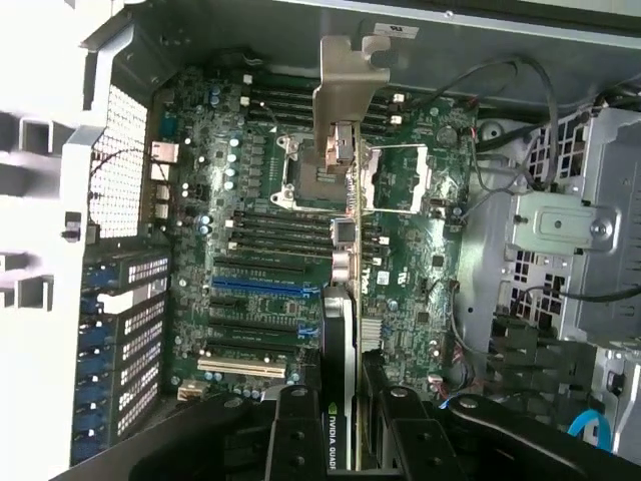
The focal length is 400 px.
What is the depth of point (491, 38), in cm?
25.6
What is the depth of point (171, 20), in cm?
28.4
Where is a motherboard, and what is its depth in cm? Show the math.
Location: (252, 214)
Endpoints: (166, 232), (461, 236)
Size in pixels = √((461 - 166)² + (236 - 232)²) = 295 px
Actual size ≈ 29.4 cm
Distance from the camera = focal length × actual size / size in pixels = 400 × 29.4 / 295 = 39.9 cm
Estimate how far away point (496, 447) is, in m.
0.091
